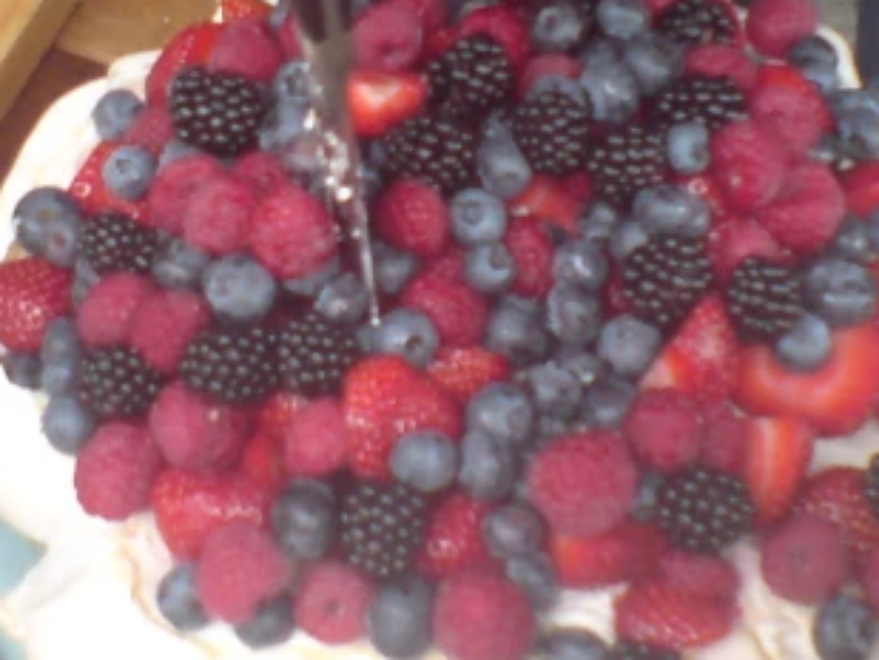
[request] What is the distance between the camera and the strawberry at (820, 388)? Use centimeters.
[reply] It's about 54.3 centimeters away.
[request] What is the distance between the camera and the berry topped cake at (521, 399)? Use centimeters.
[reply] It's about 52.3 centimeters away.
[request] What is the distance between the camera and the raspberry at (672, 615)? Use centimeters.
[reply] It's about 50.4 centimeters away.
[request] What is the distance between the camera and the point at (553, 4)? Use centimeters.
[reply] It's about 61.6 centimeters away.
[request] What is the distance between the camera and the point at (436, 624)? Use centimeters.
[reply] It's about 50.5 centimeters away.
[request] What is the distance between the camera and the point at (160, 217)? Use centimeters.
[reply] It's about 56.7 centimeters away.
